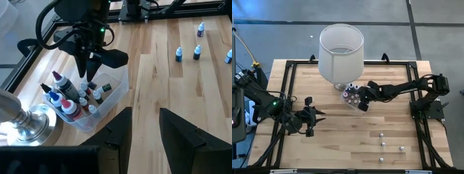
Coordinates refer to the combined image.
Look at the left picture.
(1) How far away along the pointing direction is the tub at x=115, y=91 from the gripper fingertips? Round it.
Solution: Around 28 centimeters to go.
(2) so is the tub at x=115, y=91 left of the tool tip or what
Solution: Yes.
